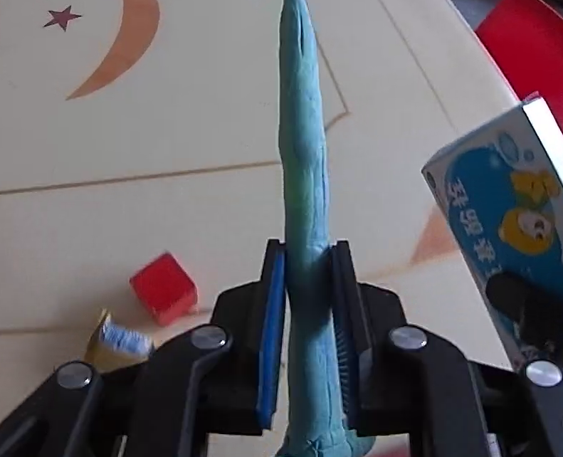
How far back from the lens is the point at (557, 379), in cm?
6.6 cm
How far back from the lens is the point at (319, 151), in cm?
12.1 cm
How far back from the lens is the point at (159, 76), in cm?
34.1 cm
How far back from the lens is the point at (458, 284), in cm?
30.9 cm
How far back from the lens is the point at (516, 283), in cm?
14.6 cm
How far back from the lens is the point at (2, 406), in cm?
21.5 cm
